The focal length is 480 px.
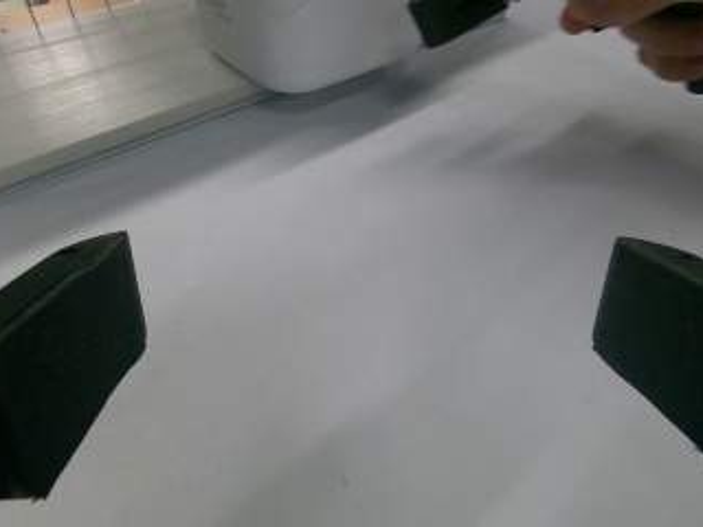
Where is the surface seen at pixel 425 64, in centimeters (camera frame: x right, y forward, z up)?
(5.0, 32.9, 13.7)

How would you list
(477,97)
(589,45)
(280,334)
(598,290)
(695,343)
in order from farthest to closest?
(589,45)
(477,97)
(598,290)
(280,334)
(695,343)

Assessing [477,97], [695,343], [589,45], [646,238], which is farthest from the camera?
[589,45]

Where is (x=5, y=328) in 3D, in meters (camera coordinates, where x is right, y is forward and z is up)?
(-0.044, 0.059, -0.008)

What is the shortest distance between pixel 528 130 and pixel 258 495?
240mm

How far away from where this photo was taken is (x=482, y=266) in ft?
0.674

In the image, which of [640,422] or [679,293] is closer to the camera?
[679,293]

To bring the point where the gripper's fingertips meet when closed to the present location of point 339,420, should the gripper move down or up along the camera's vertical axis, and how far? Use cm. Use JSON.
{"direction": "down", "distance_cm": 4.9}

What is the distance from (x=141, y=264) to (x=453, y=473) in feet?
0.473

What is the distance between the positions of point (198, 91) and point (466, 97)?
16.2 cm

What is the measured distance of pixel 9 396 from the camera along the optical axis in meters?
0.058

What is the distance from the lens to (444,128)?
277mm

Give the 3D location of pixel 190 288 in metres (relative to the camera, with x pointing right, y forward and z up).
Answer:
(-0.065, 0.190, -0.010)

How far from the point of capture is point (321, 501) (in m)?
0.139

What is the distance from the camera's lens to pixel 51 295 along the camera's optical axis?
0.067m

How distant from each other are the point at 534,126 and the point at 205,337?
222 millimetres

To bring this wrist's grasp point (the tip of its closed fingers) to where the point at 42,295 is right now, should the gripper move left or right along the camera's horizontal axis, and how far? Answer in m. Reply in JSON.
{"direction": "left", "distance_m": 0.051}

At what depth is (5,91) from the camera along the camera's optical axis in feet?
0.842

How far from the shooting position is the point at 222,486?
5.52 inches

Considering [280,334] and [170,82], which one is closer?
[280,334]

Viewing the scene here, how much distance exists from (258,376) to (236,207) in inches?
3.56

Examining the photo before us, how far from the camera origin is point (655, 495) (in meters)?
0.146

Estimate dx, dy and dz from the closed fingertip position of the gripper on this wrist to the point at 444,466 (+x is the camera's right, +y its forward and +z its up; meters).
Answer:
(0.023, 0.036, -0.061)

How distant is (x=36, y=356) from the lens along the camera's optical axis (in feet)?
0.207

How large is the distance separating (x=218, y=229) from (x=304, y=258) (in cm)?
4.3

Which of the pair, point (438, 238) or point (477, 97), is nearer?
point (438, 238)

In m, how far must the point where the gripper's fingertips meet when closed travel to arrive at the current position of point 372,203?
0.122
